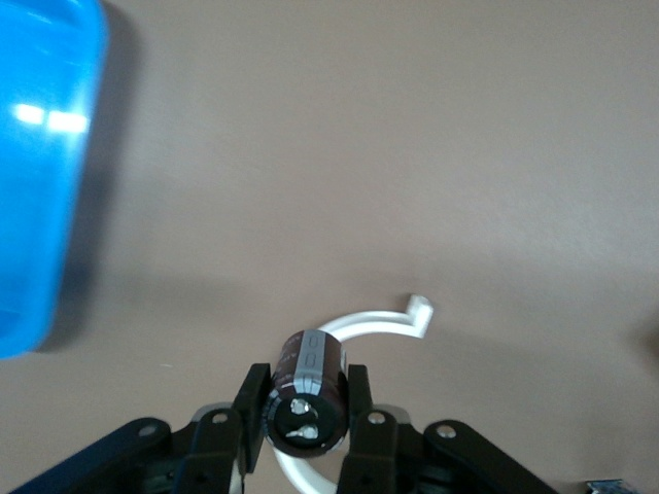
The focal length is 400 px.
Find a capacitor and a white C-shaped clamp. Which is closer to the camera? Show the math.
Capacitor: pixel (305, 412), depth ≈ 12.9 cm
White C-shaped clamp: pixel (410, 323), depth ≈ 29.1 cm
Compare the depths: 12.9 < 29.1
Answer: capacitor
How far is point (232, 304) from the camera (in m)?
0.305
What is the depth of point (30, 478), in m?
0.314
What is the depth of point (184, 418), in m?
0.314
